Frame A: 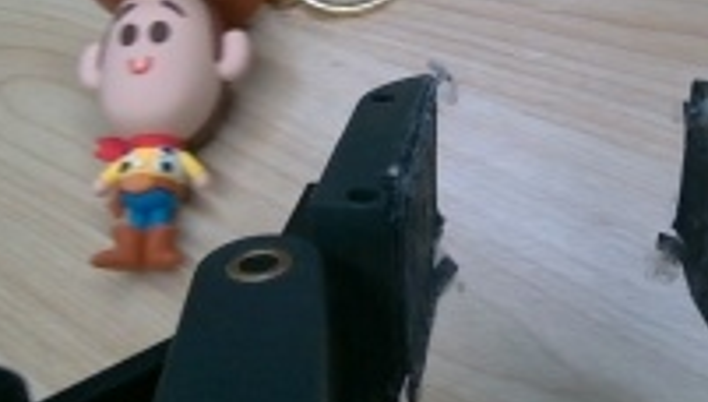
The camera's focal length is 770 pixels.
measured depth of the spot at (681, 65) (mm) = 158
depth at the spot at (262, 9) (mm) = 193
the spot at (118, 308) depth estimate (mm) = 159
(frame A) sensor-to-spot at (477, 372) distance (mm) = 136
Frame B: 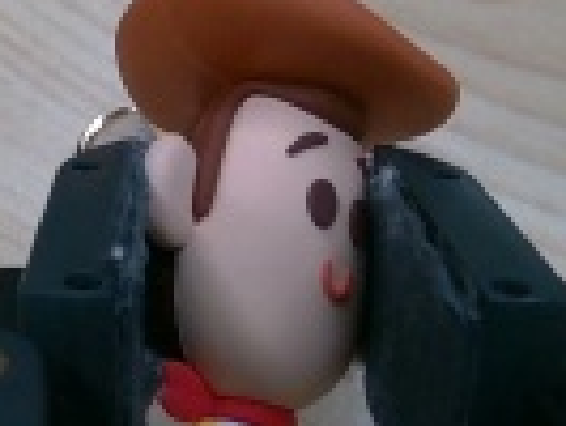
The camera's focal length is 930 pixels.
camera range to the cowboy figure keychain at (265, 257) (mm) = 92
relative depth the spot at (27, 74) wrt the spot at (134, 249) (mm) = 89
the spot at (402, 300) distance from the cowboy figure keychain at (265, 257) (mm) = 14
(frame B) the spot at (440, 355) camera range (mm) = 82
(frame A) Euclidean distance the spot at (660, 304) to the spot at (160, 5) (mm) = 116
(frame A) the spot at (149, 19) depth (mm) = 163
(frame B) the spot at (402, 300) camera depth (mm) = 91
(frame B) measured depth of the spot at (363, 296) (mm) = 100
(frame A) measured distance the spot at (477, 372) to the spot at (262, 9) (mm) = 106
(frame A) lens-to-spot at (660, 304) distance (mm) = 134
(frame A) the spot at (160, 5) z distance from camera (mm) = 164
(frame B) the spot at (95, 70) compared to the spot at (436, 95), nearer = spot at (436, 95)
